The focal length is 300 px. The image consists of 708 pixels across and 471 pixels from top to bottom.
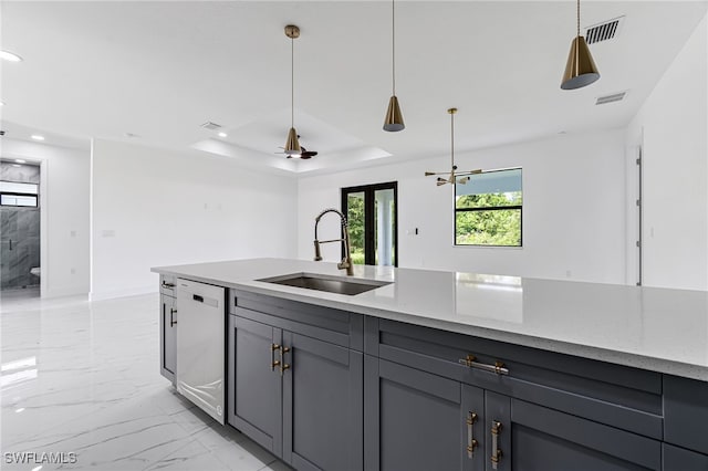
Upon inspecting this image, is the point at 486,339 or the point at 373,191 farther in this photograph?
the point at 373,191

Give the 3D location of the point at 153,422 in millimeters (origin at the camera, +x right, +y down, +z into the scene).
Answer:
(-1269, 1185, 1922)

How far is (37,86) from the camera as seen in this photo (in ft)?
10.7

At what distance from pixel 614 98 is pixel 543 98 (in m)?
0.82

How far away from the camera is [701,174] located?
84.8 inches

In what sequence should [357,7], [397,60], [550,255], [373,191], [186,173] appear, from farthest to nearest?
1. [373,191]
2. [186,173]
3. [550,255]
4. [397,60]
5. [357,7]

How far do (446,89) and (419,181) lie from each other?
11.2 feet

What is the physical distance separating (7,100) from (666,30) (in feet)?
21.6

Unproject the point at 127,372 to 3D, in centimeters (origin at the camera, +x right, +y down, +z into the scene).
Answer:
(-195, 118, 262)

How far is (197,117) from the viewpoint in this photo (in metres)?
4.18

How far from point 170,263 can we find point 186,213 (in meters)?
1.06

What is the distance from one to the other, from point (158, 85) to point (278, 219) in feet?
16.8

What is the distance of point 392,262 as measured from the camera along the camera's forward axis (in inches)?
284

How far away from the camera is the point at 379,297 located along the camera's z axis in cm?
128

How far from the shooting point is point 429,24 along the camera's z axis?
2.25m

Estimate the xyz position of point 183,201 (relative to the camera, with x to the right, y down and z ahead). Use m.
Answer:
(-3.52, -0.70, 6.27)

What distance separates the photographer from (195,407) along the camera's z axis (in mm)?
2113

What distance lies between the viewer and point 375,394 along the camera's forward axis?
1147 millimetres

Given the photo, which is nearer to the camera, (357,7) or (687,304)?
(687,304)

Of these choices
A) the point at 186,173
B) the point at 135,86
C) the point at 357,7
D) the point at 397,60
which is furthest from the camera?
the point at 186,173

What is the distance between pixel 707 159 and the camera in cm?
207

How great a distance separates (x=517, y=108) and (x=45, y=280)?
8.26m

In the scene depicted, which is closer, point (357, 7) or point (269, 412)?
point (269, 412)
